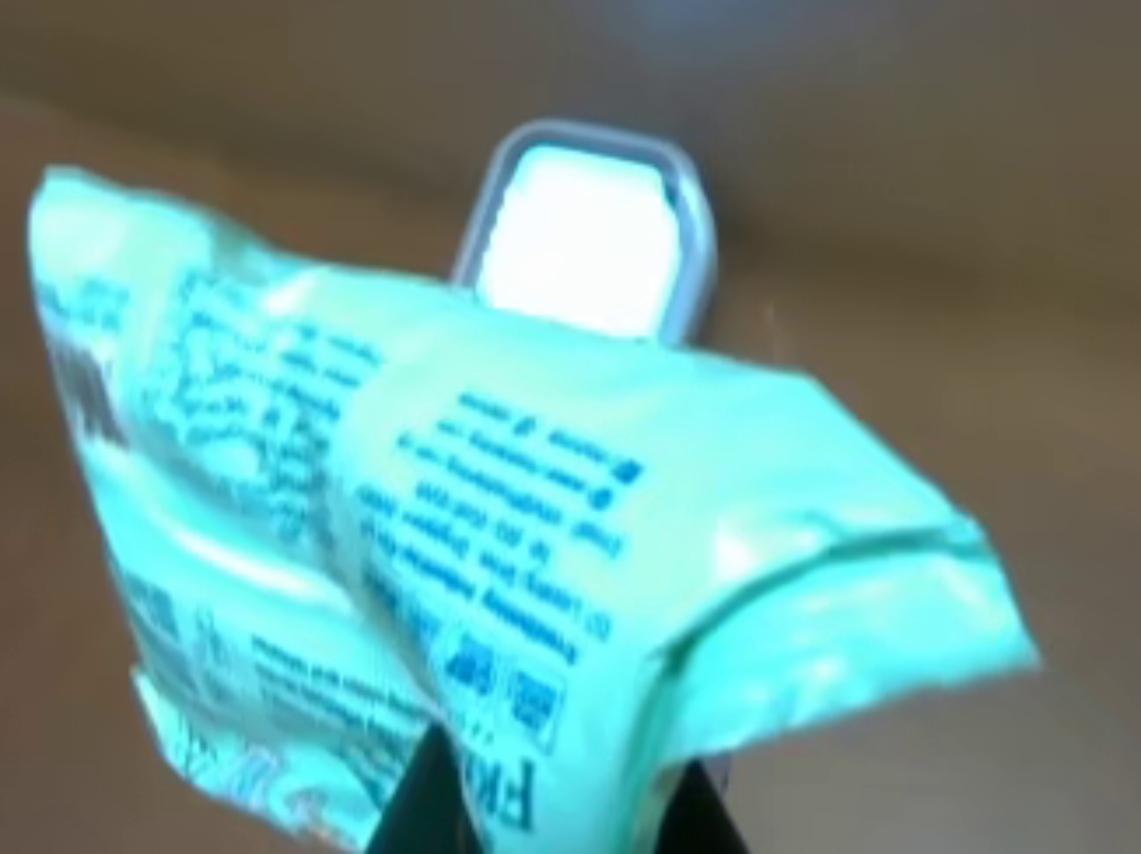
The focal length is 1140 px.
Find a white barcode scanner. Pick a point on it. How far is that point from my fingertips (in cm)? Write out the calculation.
Where the fingertips would meet: at (593, 790), depth ≈ 9.5 cm
White barcode scanner: at (586, 253), depth ≈ 44.4 cm
Forward = object depth - fingertip depth = 44.4 - 9.5 = 34.9 cm
Right of the fingertips ≈ -0.4 cm
Down from the fingertips ≈ -8.1 cm
Total distance = sqrt(forward^2 + right^2 + down^2) = sqrt(34.9^2 + (-0.4)^2 + (-8.1)^2) = 35.8 cm
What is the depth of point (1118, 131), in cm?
40.0
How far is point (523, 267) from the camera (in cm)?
44.6
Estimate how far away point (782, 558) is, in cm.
7.4
